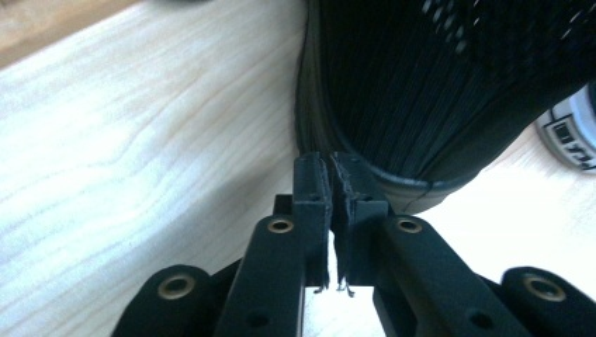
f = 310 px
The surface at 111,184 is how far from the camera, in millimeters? ~144 mm
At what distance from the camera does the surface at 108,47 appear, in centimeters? ~16.2 cm
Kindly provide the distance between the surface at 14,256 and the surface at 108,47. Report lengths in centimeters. ~11.0 cm
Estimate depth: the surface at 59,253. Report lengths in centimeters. ~13.3 cm
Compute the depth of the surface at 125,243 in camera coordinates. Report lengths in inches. ~5.4 in
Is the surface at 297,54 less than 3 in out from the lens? no
